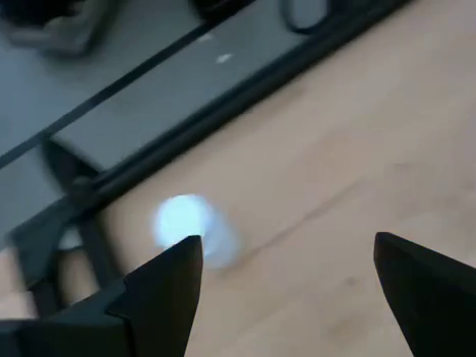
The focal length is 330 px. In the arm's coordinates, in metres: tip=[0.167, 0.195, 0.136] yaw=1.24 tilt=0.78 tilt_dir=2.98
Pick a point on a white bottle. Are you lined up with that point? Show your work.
White bottle: pixel (186, 217)
Where the gripper would land if lowered vertically: (304, 292)
Offset right in the picture ≈ -0.068 m
Offset up in the picture ≈ 0.040 m
Picture right, in the arm's axes = (cos(yaw), sin(yaw)) = (cos(1.24), sin(1.24)) = (0.325, 0.946)
Picture up, in the arm's axes = (-sin(yaw), cos(yaw)) = (-0.946, 0.325)
Move = offset right · picture right + offset up · picture up = -0.068 · (0.325, 0.946) + 0.040 · (-0.946, 0.325) = (-0.060, -0.051) m
Target = tip + move = (0.167, 0.195) + (-0.060, -0.051) = (0.107, 0.144) m
Length of the move = √((-0.060)² + (-0.051)²) = 0.079 m
Lined up (within 0.02 m)? 0.079 ≥ 0.02, so no
